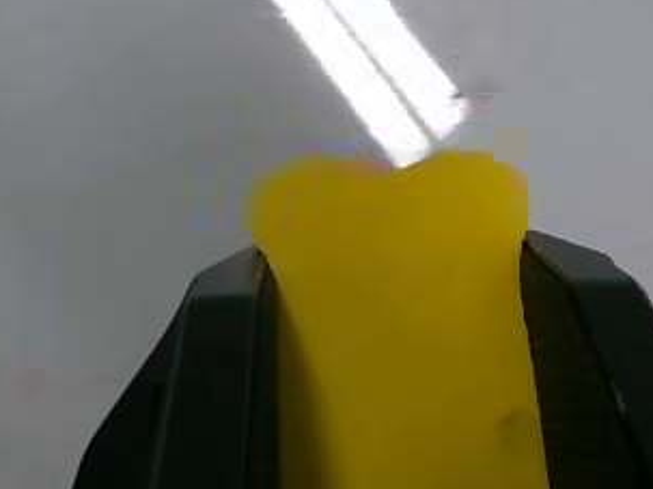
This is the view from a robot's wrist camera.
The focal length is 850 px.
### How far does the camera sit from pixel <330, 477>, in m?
About 0.086 meters

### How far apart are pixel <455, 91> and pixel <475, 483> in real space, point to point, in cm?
About 6.3 centimeters

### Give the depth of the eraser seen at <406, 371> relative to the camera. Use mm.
About 89 millimeters

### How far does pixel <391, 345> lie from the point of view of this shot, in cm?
About 9.0 centimeters

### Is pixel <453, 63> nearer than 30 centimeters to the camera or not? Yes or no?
Yes

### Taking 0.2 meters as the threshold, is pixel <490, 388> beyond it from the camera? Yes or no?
No

